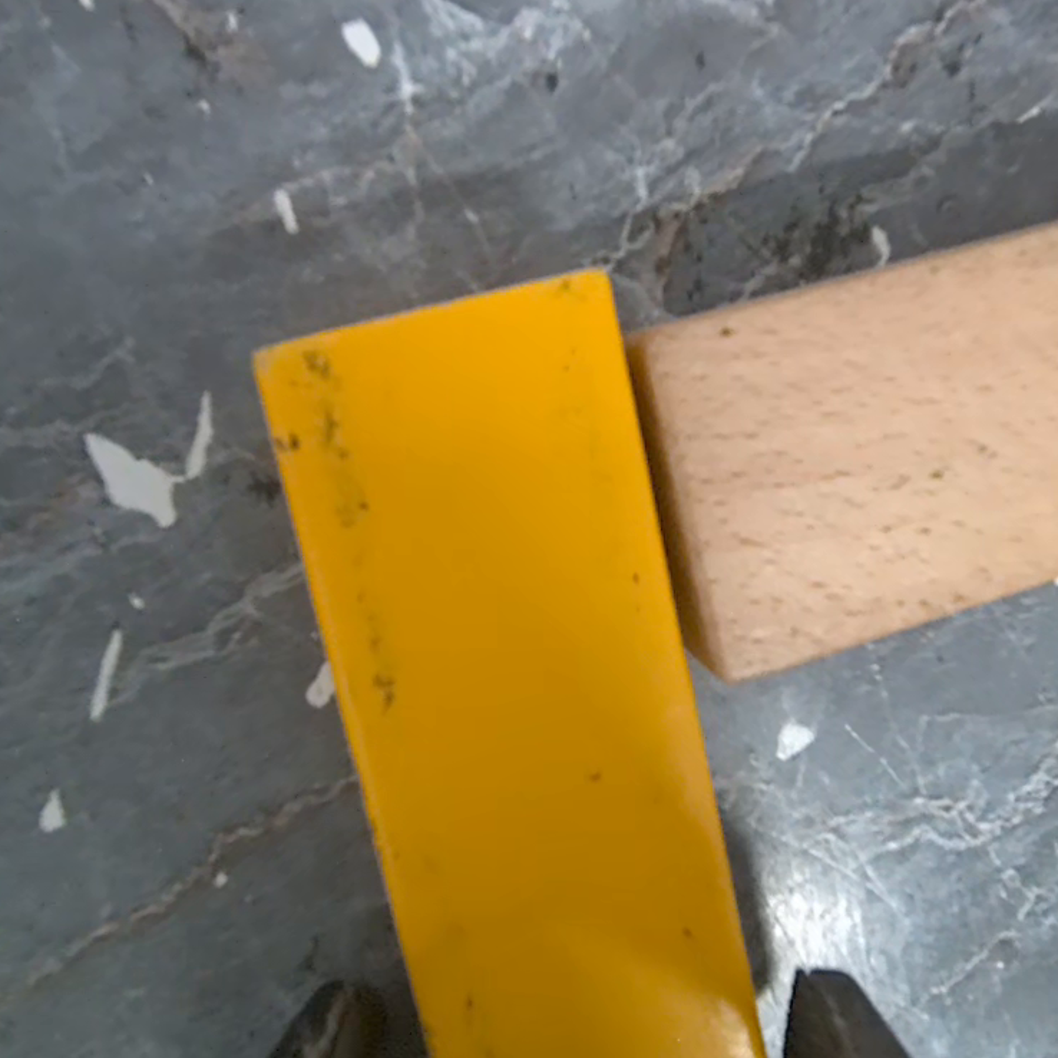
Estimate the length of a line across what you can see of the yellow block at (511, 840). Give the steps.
Actual size ≈ 2.8 cm
Endpoints: (383, 872), (712, 792)
Size in pixels = √((712 - 383)² + (872 - 792)²) = 339 px
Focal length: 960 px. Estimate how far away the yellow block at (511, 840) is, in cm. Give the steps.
Depth = focal length × actual size / size in pixels = 960 × 2.8 / 339 = 7.9 cm
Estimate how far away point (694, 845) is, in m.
0.084
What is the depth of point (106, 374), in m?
0.085
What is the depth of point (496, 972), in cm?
8.2
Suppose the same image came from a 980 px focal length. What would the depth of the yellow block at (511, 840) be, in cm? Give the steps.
Depth = focal length × actual size / size in pixels = 980 × 2.8 / 339 = 8.1 cm
